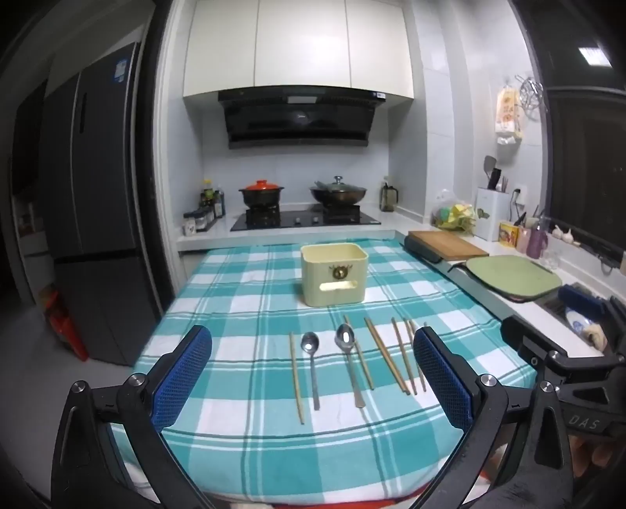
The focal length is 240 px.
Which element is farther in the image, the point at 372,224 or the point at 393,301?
the point at 372,224

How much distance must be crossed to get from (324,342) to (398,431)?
24.5cm

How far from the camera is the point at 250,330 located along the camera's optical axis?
517 mm

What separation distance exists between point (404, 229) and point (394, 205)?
1.558ft

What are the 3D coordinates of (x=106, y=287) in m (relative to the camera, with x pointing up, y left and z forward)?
(-0.148, 1.087, 0.938)

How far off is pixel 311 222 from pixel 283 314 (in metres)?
0.704

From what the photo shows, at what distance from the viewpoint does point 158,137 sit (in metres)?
0.748

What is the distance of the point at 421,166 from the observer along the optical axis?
1147mm

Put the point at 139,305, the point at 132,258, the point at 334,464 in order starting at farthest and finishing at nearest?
the point at 139,305 → the point at 132,258 → the point at 334,464

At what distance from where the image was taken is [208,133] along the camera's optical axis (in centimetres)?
132.1

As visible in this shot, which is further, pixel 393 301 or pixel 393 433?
pixel 393 301

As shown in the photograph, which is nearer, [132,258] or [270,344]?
[270,344]

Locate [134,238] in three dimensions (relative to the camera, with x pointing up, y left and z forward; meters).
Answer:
(0.094, 0.802, 0.886)

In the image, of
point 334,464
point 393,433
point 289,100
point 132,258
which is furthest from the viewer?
point 289,100

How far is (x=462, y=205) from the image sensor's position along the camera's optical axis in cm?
95.9

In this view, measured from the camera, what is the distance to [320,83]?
987mm

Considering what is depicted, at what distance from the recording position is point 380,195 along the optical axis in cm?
162.4

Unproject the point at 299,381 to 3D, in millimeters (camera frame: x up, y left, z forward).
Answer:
(-212, 20, 380)

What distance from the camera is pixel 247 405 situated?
0.326 m

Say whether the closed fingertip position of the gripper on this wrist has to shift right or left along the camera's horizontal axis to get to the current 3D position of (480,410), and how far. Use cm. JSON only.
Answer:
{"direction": "right", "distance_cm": 5.4}

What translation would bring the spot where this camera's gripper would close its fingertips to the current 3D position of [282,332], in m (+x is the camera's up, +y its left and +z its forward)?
(-0.126, 0.063, 0.382)

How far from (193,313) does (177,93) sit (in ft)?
3.382

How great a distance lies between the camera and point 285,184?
152.5 cm

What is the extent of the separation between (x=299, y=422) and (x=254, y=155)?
4.882 ft

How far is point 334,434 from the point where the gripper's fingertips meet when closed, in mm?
260

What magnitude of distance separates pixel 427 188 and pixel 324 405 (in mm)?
1173

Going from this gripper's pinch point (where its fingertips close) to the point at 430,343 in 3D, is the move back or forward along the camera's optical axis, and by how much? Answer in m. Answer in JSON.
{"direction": "back", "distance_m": 0.038}
